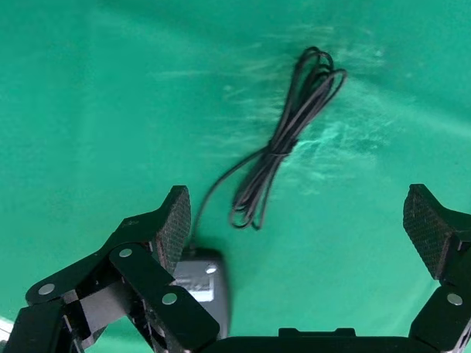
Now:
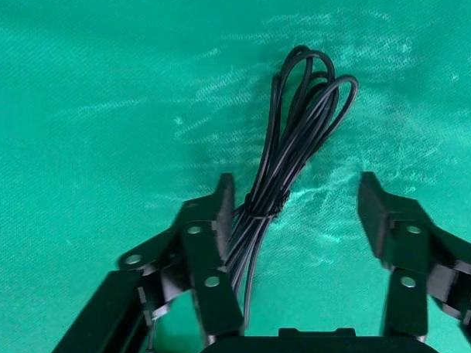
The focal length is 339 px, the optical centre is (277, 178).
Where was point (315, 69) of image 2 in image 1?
[321, 62]
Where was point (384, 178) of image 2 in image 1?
[357, 138]
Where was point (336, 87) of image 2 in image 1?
[333, 76]
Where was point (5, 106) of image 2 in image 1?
[113, 68]
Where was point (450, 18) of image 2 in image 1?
[408, 37]
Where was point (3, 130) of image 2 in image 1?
[109, 84]
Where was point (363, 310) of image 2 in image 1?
[336, 227]
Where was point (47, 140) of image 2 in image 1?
[138, 93]
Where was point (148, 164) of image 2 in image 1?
[204, 115]
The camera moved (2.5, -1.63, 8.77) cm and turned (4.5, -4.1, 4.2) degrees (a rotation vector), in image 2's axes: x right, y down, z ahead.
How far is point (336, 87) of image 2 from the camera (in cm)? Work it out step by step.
Match in image 1: (333, 76)
Lens distortion: small
Corrected for the turn = (333, 76) rotated by (-4.5, 4.1, -4.2) degrees = (350, 99)
Shift in x = 350 - 336 = 14 px
Pixels from centre = 350 - 277 = 73 px
Depth = (focal length · move right - pixels from centre · move ahead) / shift = (339 · 2.5 - 73 · 8.77) / 14 = (847.5 - 640.21) / 14 = 207.29 / 14 = 14.8 cm
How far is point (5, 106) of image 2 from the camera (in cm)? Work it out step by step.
Match in image 1: (113, 68)
Lens distortion: small
Corrected for the turn = (113, 68) rotated by (-4.5, 4.1, -4.2) degrees = (139, 110)
Shift in x = 139 - 5 = 134 px
Pixels from centre = 139 - 277 = -138 px
Depth = (focal length · move right - pixels from centre · move ahead) / shift = (339 · 2.5 - (-138) · 8.77) / 134 = (847.5 - (-1210.26)) / 134 = 2057.76 / 134 = 15.4 cm
